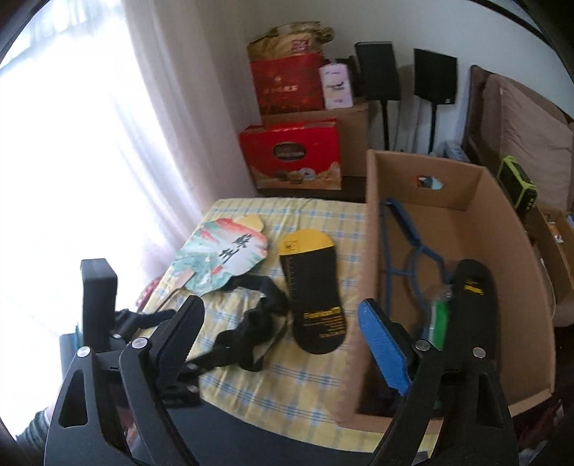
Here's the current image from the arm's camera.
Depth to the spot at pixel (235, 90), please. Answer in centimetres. I'd estimate 58.6 centimetres.
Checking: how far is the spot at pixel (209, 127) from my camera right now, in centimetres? I'd estimate 50.5 centimetres.
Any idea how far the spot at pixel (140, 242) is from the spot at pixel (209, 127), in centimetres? Close to 35.7 centimetres.
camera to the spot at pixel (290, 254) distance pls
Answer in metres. Roughly 0.357 metres.
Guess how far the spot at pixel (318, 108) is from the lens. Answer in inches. 25.4 inches.
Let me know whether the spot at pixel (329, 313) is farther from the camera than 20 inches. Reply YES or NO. NO
